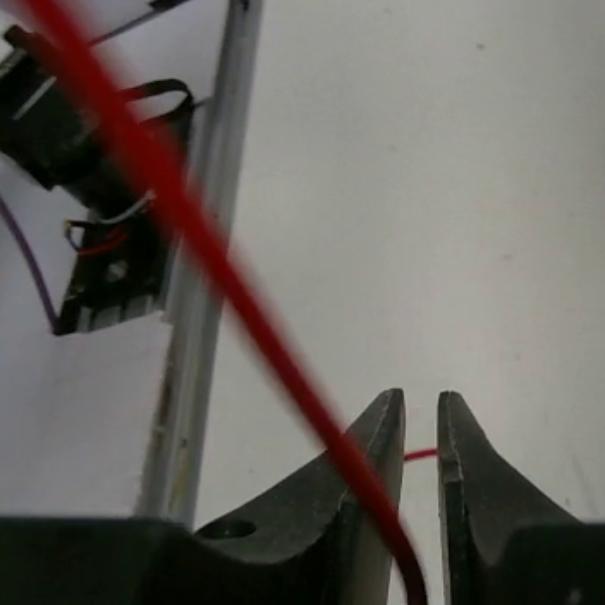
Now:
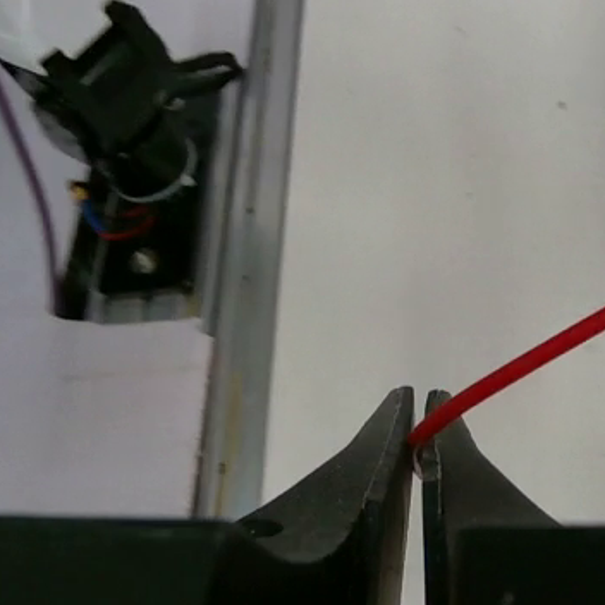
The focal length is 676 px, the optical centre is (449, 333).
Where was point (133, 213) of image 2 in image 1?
[111, 235]
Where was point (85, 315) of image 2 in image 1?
[75, 329]
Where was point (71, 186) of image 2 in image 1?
[65, 223]
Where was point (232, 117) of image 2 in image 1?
[201, 140]
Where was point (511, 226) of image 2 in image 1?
[430, 169]
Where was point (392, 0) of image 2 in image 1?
[333, 9]
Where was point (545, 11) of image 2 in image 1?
out of view
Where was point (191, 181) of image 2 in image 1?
[154, 195]
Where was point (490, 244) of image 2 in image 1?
[411, 190]
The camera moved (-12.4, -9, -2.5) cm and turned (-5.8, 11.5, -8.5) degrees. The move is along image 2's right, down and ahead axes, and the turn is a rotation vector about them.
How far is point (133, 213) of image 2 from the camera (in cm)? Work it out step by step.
Match in image 1: (111, 235)
Lens distortion: small
Without the rotation = (111, 235) rotated by (5.8, -11.5, 8.5) degrees = (-64, 77)
Parallax in x = -64 - 133 = -197 px
Pixels from centre = -64 - 449 = -513 px
Depth = (focal length * move right - pixels from centre * move ahead) / parallax = (676 * (-12.4) - (-513) * (-2.5)) / (-197) = (-8382.4 - 1282.5) / (-197) = -9664.9 / (-197) = 49.1 cm
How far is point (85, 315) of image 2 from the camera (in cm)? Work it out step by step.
Match in image 1: (75, 329)
Lens distortion: small
Without the rotation = (75, 329) rotated by (5.8, -11.5, 8.5) degrees = (-121, 179)
Parallax in x = -121 - 85 = -206 px
Pixels from centre = -121 - 449 = -570 px
Depth = (focal length * move right - pixels from centre * move ahead) / parallax = (676 * (-12.4) - (-570) * (-2.5)) / (-206) = (-8382.4 - 1425) / (-206) = -9807.4 / (-206) = 47.6 cm
